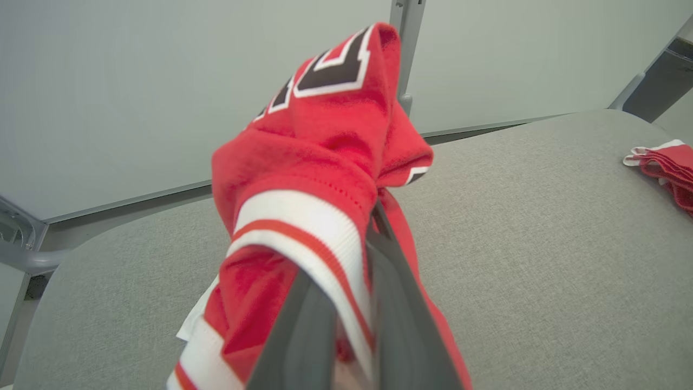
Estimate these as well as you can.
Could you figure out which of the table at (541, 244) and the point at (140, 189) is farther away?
The point at (140, 189).
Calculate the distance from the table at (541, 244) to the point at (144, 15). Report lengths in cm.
Looks like 69.6 centimetres.
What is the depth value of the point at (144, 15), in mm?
Somewhere near 431 millimetres.
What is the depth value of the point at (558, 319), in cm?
Somewhere near 26.7 centimetres.
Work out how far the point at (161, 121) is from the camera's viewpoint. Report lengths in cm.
57.7 centimetres or so.
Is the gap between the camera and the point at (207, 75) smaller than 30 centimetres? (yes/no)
No.
